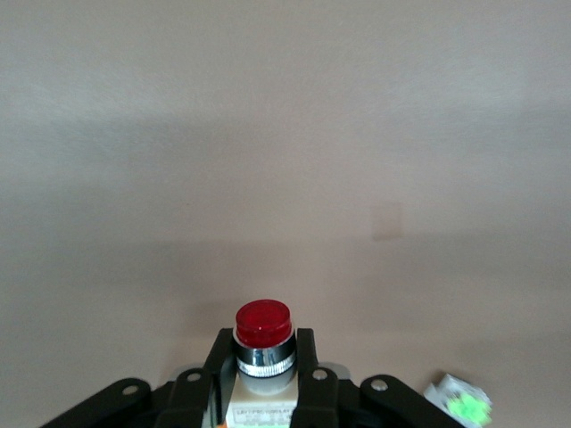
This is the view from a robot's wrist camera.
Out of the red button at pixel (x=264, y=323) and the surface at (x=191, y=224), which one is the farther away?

surface at (x=191, y=224)

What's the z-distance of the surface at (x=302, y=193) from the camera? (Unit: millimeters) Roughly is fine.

261

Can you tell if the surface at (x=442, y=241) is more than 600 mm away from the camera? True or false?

False.

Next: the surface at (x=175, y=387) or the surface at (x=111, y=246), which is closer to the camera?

surface at (x=175, y=387)

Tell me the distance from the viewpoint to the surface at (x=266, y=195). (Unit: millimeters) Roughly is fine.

262

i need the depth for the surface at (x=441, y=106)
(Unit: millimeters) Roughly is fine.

245

